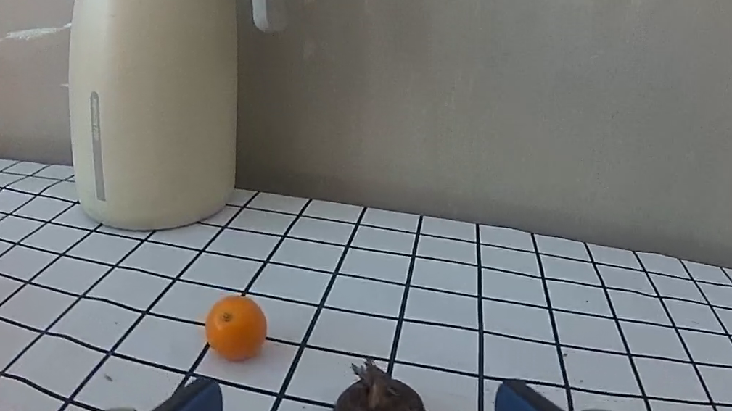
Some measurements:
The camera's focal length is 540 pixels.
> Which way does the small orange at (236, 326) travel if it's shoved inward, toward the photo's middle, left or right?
right
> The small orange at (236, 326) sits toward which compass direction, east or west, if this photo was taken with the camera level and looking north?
west
